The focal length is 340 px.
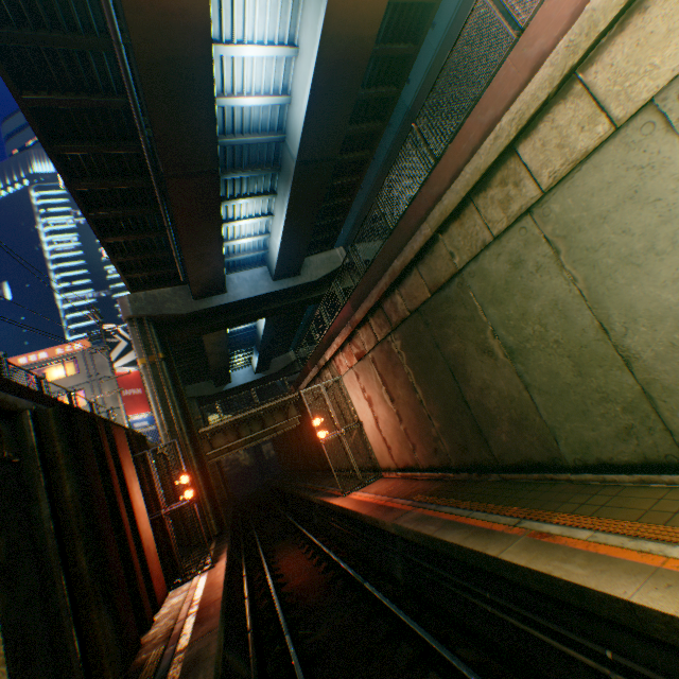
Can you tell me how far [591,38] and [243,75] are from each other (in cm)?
1188

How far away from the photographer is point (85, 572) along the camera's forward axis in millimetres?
7328

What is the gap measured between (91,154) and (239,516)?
30.1m

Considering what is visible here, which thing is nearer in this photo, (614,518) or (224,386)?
(614,518)

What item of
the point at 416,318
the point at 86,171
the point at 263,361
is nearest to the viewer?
the point at 416,318

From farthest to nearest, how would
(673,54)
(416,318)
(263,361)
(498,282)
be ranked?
(263,361), (416,318), (498,282), (673,54)

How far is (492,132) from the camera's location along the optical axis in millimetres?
5906

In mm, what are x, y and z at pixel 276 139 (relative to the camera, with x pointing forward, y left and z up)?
(15008, 2791, 8841)

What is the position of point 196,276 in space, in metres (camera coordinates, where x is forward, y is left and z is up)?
(19.97, 8.39, 3.71)

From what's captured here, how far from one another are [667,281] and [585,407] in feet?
8.32

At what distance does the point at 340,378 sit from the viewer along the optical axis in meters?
16.5

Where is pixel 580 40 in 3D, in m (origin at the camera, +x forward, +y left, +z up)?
(4.47, -3.18, 3.93)

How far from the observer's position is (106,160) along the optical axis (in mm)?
13203

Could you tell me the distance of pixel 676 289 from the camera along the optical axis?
4535 millimetres

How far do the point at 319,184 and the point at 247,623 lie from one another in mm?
17363

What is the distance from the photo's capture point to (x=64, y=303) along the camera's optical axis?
57.1 meters

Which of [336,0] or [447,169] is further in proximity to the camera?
[336,0]

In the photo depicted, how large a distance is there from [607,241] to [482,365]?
3705 millimetres

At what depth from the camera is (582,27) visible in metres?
4.41

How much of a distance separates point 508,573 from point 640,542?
1.83 metres

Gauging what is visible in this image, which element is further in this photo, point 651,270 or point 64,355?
point 64,355

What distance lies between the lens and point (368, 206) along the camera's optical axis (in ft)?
80.7

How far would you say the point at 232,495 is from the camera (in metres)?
44.3
